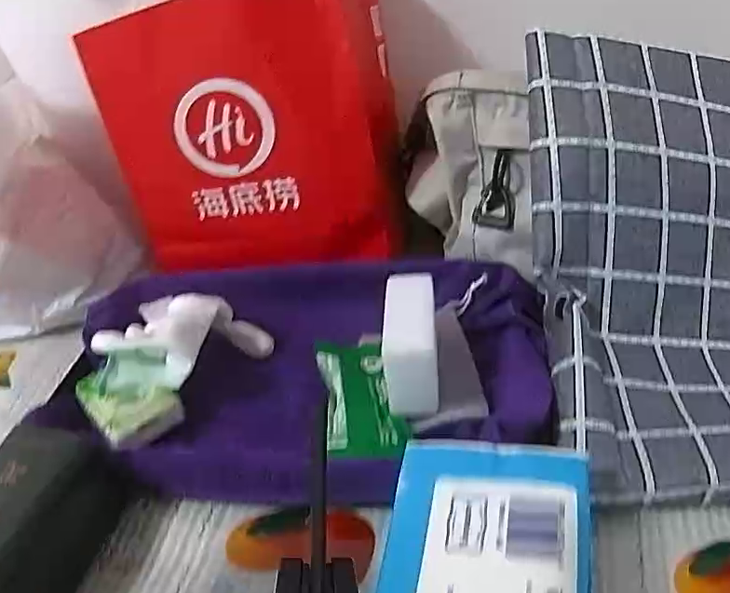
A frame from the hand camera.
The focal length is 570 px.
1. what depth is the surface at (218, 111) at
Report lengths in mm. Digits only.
436
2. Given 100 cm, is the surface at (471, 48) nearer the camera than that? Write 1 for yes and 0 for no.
1
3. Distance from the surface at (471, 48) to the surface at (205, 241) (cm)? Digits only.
30.5
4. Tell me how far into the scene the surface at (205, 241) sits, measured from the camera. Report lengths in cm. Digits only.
51.1
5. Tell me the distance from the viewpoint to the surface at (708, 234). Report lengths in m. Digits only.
0.349
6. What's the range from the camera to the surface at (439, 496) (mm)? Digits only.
237
